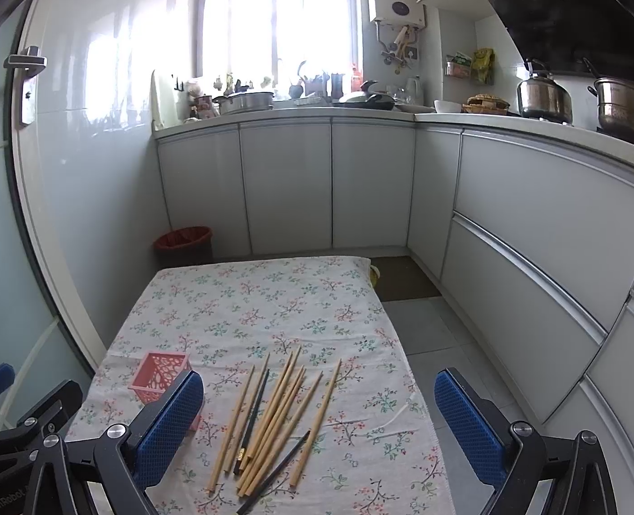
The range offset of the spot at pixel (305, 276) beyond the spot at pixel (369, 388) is 30.9 centimeters.
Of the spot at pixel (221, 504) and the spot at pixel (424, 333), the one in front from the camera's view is the spot at pixel (221, 504).
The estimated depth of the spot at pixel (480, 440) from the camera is 6.3 centimeters.
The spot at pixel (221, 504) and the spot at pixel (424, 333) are 89.0 centimeters apart.
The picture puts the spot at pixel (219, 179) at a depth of 117.0 centimeters.
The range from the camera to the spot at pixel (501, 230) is 68.8 centimeters.
